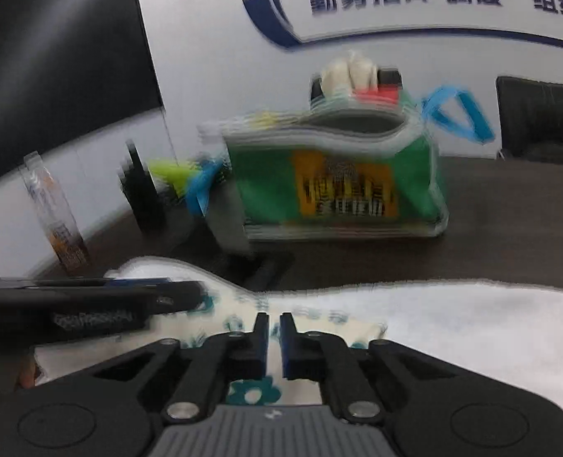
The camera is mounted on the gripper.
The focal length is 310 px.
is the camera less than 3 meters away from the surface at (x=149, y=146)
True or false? True.
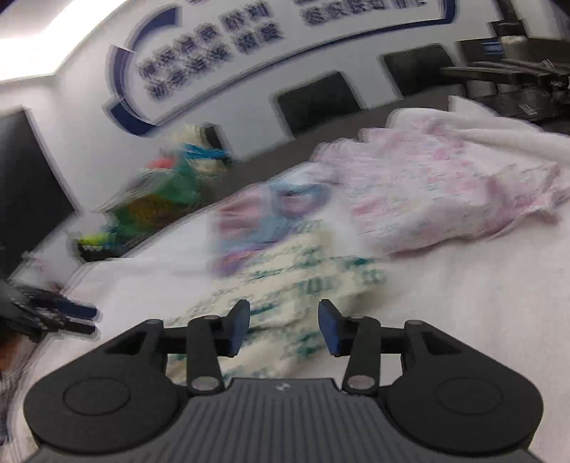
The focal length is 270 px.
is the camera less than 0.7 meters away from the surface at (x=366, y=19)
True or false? False.
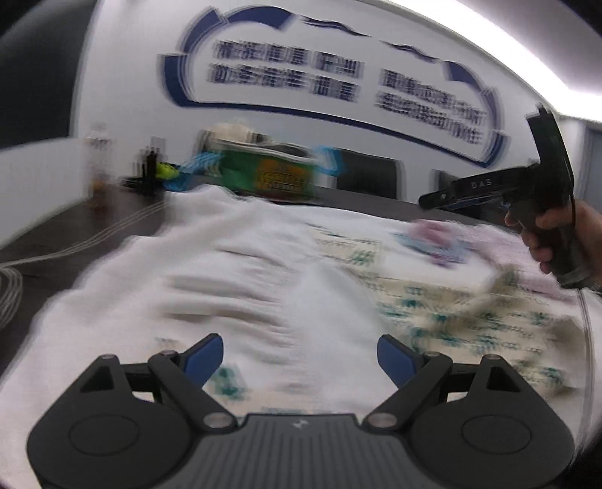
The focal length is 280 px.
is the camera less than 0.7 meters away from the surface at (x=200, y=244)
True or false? True.
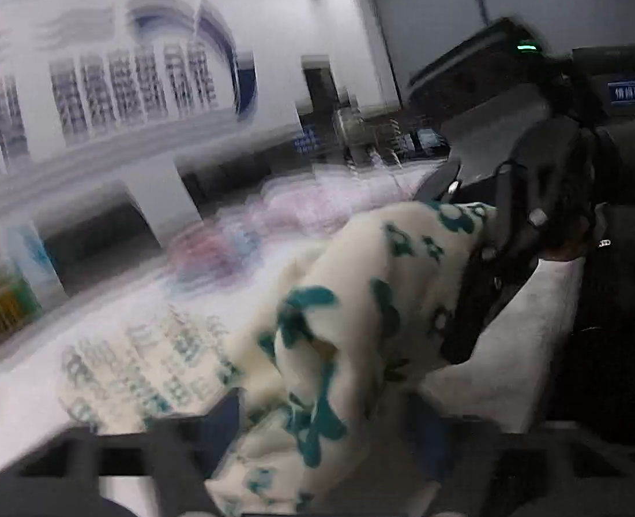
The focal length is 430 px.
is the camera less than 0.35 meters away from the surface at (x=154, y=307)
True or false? False.
